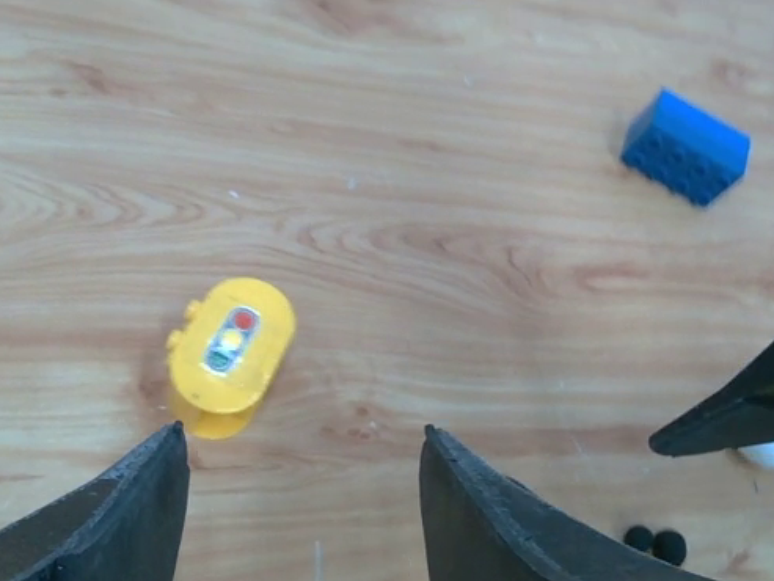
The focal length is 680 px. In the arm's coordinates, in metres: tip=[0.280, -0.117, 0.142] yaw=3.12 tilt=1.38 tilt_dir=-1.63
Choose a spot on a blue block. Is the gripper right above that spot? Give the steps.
Blue block: pixel (683, 148)
Going straight down, the gripper lands at: (225, 560)
Error right in the image ≈ 0.251 m
Error up in the image ≈ 0.246 m
Image right, in the arm's axes = (cos(yaw), sin(yaw)) = (cos(3.12), sin(3.12)) = (-1.000, 0.022)
Image up, in the arm's axes = (-sin(yaw), cos(yaw)) = (-0.022, -1.000)
Move = error right · image right + error up · image up = 0.251 · (-1.000, 0.022) + 0.246 · (-0.022, -1.000) = (-0.256, -0.240) m
Goal = tip + move = (0.280, -0.117) + (-0.256, -0.240) = (0.024, -0.357) m
Distance to move = √((-0.256)² + (-0.240)²) = 0.351 m
Lined up (within 0.02 m)? 0.351 ≥ 0.02, so no
